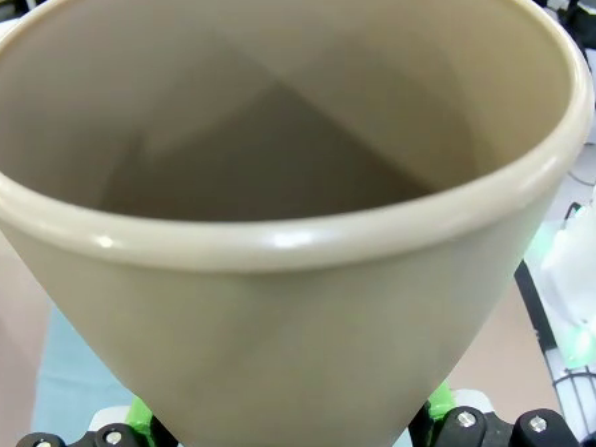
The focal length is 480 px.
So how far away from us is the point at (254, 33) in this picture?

roughly 11.1 cm

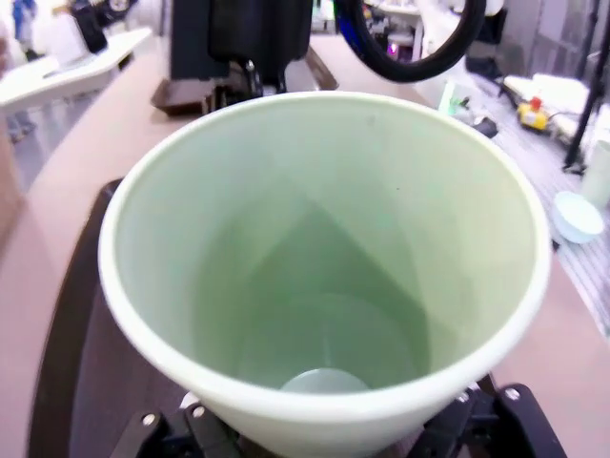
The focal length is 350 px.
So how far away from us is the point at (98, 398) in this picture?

roughly 18.3 cm

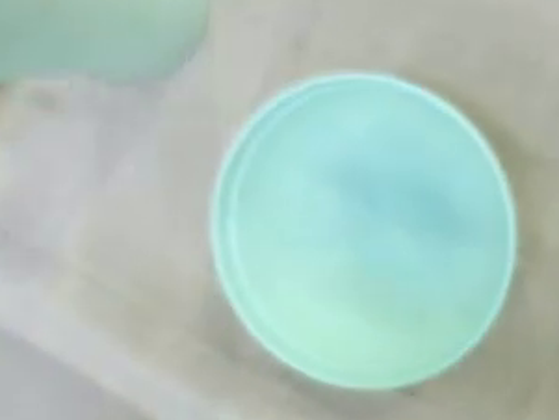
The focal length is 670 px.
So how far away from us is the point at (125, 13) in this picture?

roughly 25.9 cm

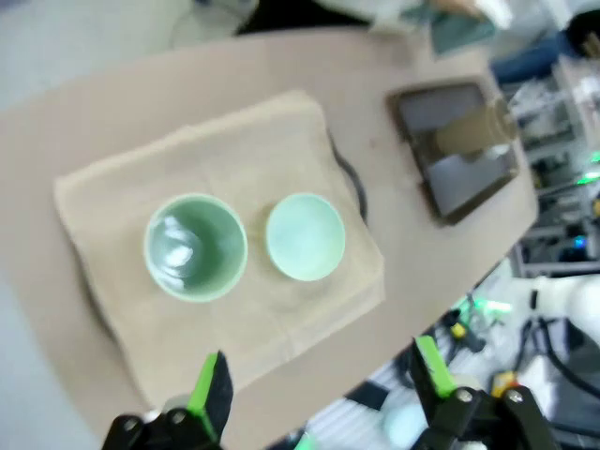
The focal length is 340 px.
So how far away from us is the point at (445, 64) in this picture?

roughly 71.8 cm

